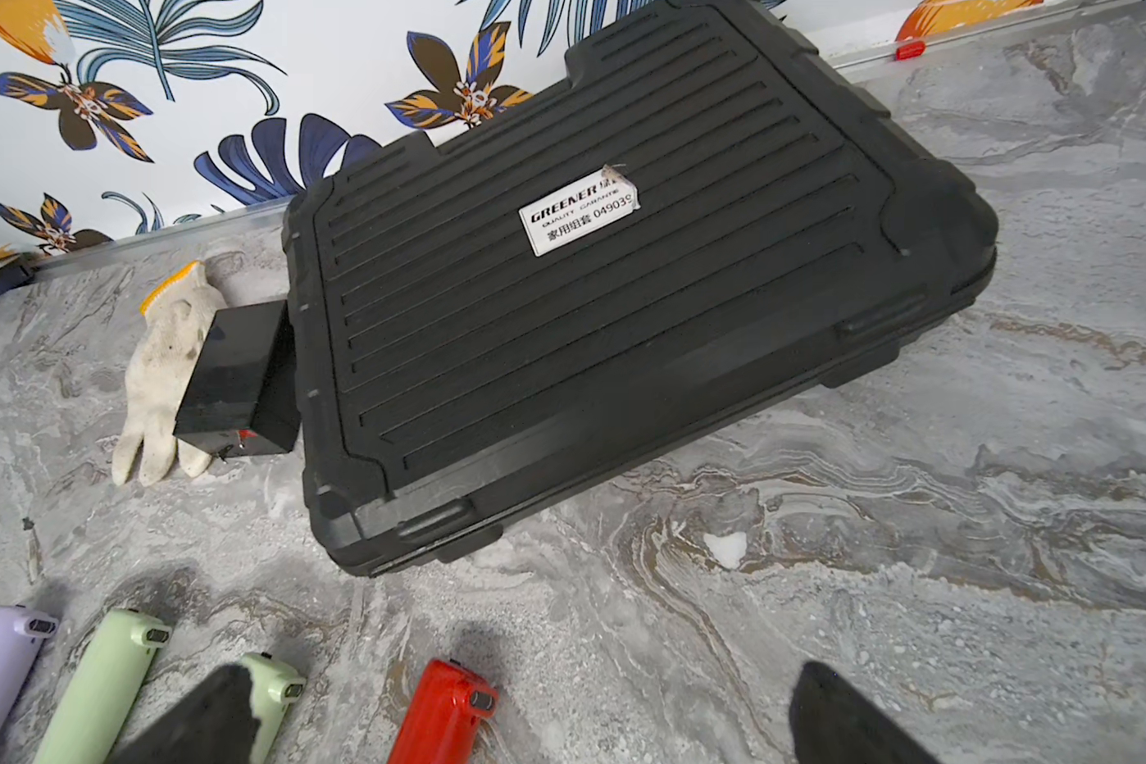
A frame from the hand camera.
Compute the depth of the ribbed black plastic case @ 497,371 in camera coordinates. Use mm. About 289 millimeters
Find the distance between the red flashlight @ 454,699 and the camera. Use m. About 0.265 meters
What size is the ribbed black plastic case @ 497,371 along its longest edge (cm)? About 35.0 centimeters
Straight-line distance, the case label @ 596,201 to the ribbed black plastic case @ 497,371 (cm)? About 11.3 centimeters
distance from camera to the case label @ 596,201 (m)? About 0.321 meters
